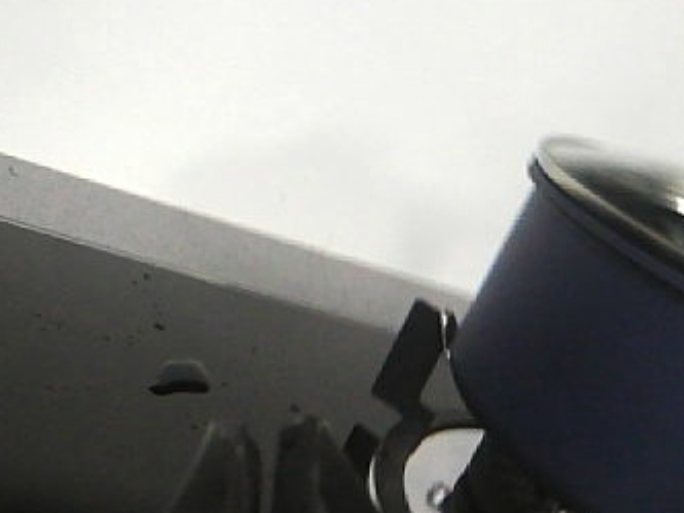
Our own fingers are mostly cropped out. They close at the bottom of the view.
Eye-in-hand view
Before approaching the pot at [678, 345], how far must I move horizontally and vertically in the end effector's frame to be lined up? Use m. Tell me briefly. Shift 0.116 meters right and 0.064 meters down.
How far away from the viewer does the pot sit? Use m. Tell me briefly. Close to 0.284 meters.
